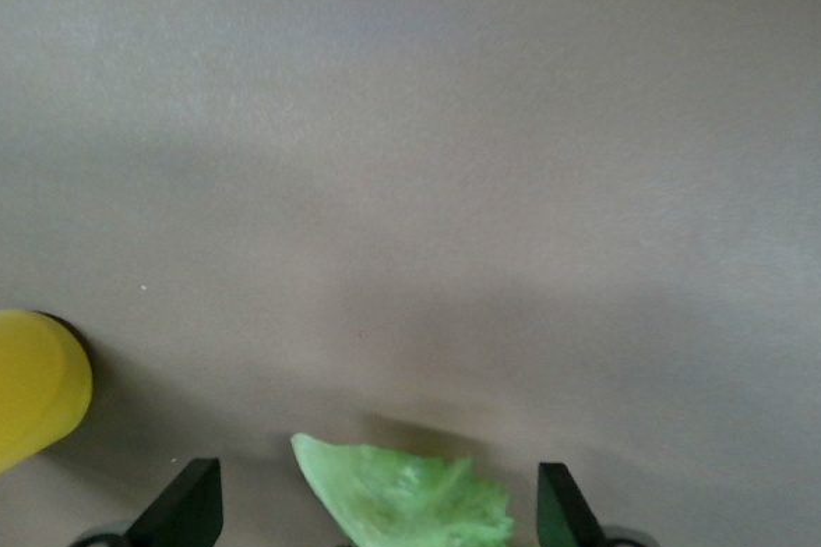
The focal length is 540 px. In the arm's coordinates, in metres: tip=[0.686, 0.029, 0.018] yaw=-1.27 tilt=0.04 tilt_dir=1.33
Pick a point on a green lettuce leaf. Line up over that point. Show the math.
Green lettuce leaf: pixel (430, 523)
Where the gripper would land: (384, 475)
Gap right in the picture ≈ 0.015 m
Gap up in the picture ≈ -0.010 m
Picture right, in the arm's axes = (cos(yaw), sin(yaw)) = (cos(-1.27), sin(-1.27)) = (0.296, -0.955)
Picture up, in the arm's axes = (-sin(yaw), cos(yaw)) = (0.955, 0.296)
Move = gap right × picture right + gap up × picture up = 0.015 × (0.296, -0.955) + (-0.010) × (0.955, 0.296) = (-0.005, -0.017) m
New position = tip + move = (0.686, 0.029) + (-0.005, -0.017) = (0.681, 0.012) m
Length of the move = √((-0.005)² + (-0.017)²) = 0.018 m
Lined up before the move (within 0.02 m)? 0.018 < 0.02, so yes
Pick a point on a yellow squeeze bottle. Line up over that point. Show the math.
Yellow squeeze bottle: pixel (30, 367)
Where the gripper would land: (384, 475)
Gap right in the picture ≈ -0.103 m
Gap up in the picture ≈ 0.035 m
Picture right, in the arm's axes = (cos(yaw), sin(yaw)) = (cos(-1.27), sin(-1.27)) = (0.296, -0.955)
Picture up, in the arm's axes = (-sin(yaw), cos(yaw)) = (0.955, 0.296)
Move = gap right × picture right + gap up × picture up = -0.103 × (0.296, -0.955) + 0.035 × (0.955, 0.296) = (0.003, 0.109) m
New position = tip + move = (0.686, 0.029) + (0.003, 0.109) = (0.689, 0.138) m
Length of the move = √(0.003² + 0.109²) = 0.109 m
Lined up before the move (within 0.02 m)? 0.109 ≥ 0.02, so no
